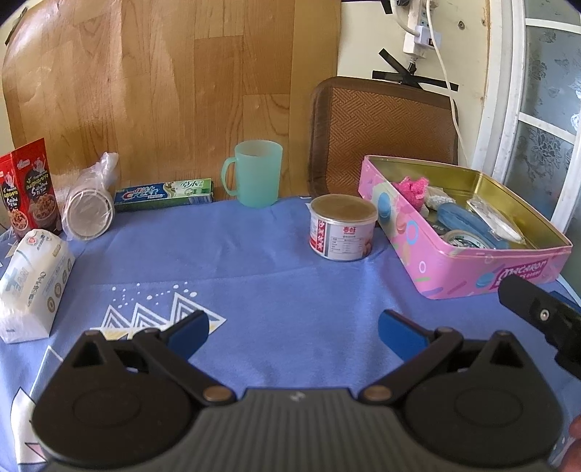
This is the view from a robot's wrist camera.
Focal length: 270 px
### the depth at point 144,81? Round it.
37 cm.

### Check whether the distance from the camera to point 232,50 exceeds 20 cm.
Yes.

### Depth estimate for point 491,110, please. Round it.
48 cm.

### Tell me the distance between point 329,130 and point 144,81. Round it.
37 cm.

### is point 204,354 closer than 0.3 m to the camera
Yes.

